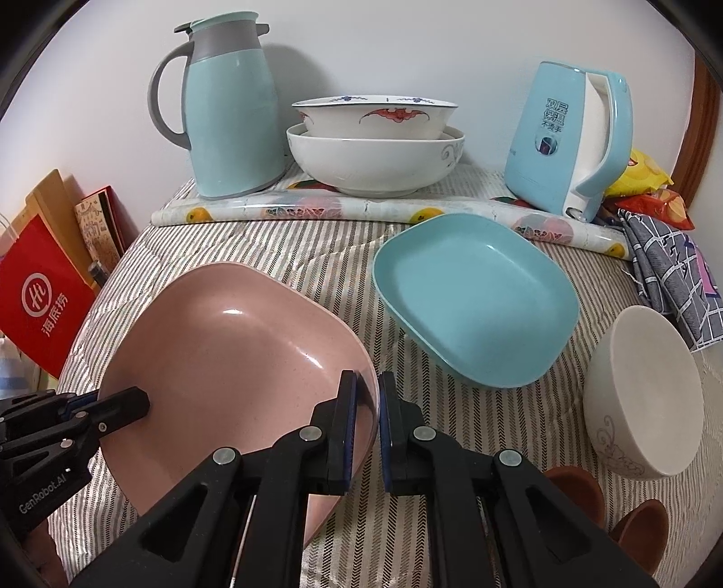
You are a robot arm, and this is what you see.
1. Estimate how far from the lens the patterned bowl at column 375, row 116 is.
About 19.2 cm.
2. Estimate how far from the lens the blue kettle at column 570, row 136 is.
About 19.8 cm.
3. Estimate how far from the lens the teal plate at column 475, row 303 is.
About 19.5 cm.
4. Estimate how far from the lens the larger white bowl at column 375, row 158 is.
About 20.8 cm.
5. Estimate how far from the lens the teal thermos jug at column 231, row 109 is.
About 21.7 cm.
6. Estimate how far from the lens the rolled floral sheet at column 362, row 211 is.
About 24.5 cm.
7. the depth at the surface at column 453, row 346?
17.3 cm from the camera.
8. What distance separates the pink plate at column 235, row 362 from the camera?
Depth: 14.6 cm.
